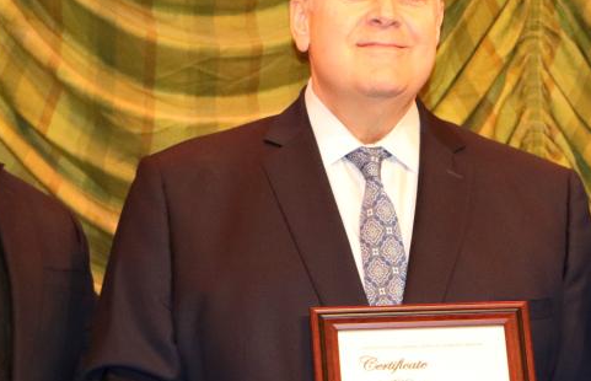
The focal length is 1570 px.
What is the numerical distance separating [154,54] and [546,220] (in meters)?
1.46

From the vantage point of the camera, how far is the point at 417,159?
3.26 m

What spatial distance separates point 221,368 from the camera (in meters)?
3.05

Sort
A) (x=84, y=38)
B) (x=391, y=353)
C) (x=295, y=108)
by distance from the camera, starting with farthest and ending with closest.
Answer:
1. (x=84, y=38)
2. (x=295, y=108)
3. (x=391, y=353)

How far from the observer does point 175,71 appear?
4332mm

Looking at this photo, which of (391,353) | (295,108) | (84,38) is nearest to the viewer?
(391,353)

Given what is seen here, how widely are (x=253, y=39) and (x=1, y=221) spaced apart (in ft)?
3.91

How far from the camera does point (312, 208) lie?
10.3 ft

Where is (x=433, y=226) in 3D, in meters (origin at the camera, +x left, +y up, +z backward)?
(-0.27, -0.07, -3.12)

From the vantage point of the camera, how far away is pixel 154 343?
309cm

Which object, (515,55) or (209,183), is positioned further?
(515,55)

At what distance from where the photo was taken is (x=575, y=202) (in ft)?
10.9

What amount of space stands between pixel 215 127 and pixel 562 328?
4.79 feet

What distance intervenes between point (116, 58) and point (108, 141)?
0.23 m

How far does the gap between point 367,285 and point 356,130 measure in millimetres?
379

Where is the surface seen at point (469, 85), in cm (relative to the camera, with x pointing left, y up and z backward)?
(-50, 30, -449)

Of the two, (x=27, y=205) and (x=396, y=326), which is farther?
(x=27, y=205)

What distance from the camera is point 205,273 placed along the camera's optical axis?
3109mm

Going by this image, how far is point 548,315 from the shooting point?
3.15m

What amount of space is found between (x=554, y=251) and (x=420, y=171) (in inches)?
12.7

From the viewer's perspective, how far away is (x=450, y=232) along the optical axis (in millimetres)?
3124

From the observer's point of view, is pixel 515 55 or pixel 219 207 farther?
pixel 515 55

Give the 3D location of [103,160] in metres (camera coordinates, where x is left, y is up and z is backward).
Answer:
(0.52, 0.08, -4.31)
